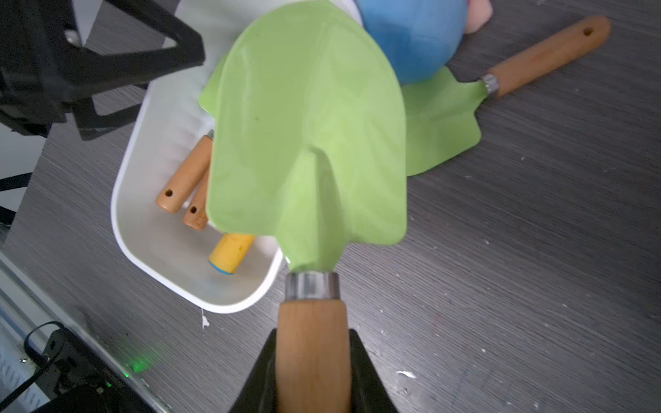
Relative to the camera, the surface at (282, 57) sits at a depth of 3.5 in.
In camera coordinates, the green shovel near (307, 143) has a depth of 3.5 in.
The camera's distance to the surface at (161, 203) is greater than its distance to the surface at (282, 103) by 5.3 in.
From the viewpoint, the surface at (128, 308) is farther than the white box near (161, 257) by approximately 2.8 in.
